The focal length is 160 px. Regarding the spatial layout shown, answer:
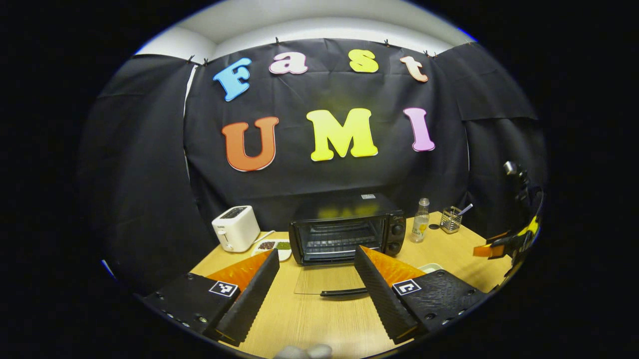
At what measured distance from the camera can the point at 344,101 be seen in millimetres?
748

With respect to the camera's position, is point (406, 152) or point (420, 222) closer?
point (420, 222)

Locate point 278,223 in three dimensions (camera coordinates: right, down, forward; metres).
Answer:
(-0.204, 0.242, 0.783)

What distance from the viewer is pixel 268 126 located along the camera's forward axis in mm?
745

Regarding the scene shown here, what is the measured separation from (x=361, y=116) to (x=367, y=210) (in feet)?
1.914

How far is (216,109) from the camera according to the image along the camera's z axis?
67.2cm

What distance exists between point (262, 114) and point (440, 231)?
1.055 metres

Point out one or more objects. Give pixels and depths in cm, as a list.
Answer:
- electric oven [348, 234]: 54.7 cm

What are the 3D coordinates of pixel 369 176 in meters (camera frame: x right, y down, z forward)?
(0.257, -0.036, 0.768)

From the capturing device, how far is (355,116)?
75.2 centimetres

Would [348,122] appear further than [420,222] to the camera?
Yes

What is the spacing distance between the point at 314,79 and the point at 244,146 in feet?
1.882

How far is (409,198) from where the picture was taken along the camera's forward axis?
2.533ft

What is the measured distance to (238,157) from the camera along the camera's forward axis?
0.735 metres

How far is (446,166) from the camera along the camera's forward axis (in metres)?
0.734

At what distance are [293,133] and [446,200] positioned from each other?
3.366 feet

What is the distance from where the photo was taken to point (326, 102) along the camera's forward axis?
29.61 inches

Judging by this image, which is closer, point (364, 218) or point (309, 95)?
point (364, 218)
